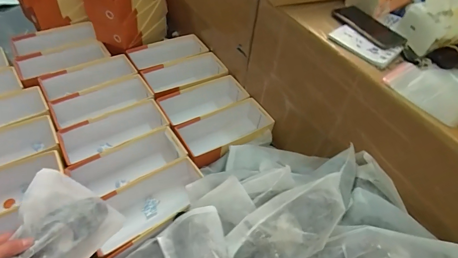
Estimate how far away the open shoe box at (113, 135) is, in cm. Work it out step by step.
Endpoints: (62, 151), (163, 113)
Physical span ≈ 31.8 cm
Span in the image = √((163 − 62)² + (151 − 113)²) = 108 px
Focal length ≈ 280 px
Depth = focal length × physical span / span in the image = 280 × 31.8 / 108 = 82.4 cm
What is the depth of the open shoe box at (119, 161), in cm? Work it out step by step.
Endpoints: (79, 182), (178, 140)
Physical span ≈ 29.7 cm
Span in the image = √((178 − 79)² + (182 − 140)²) = 108 px
Depth = focal length × physical span / span in the image = 280 × 29.7 / 108 = 77.0 cm
